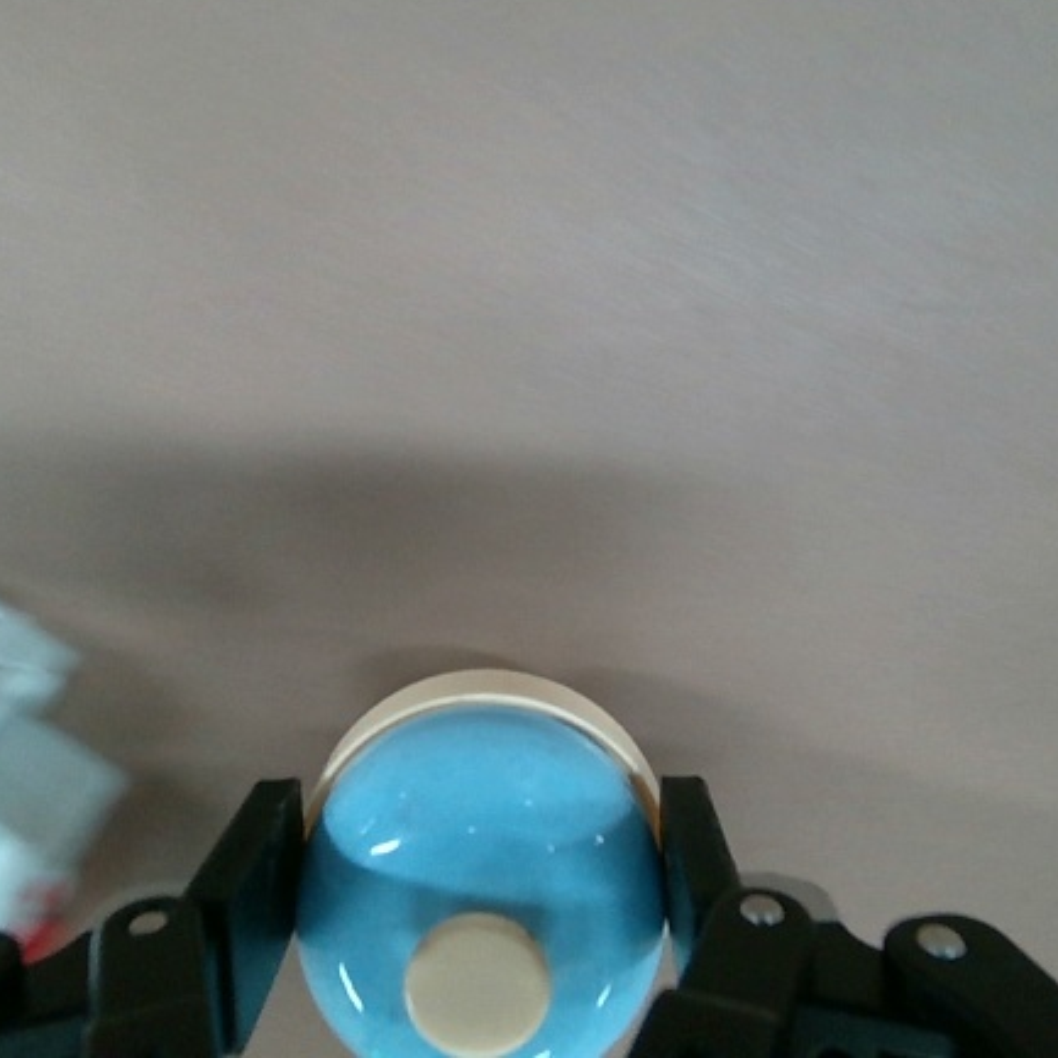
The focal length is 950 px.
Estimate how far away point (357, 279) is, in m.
0.184
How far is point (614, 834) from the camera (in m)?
0.135
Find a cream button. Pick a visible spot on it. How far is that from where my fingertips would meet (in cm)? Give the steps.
Where the fingertips would meet: pixel (478, 819), depth ≈ 16.4 cm
Cream button: pixel (477, 978), depth ≈ 12.1 cm
Ahead = object depth - fingertip depth = 12.1 - 16.4 = -4.3 cm
Right of the fingertips ≈ 0.3 cm
Down from the fingertips ≈ 0.5 cm
Total distance = sqrt(ahead^2 + right^2 + down^2) = sqrt((-4.3)^2 + 0.3^2 + 0.5^2) = 4.3 cm
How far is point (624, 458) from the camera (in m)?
0.186
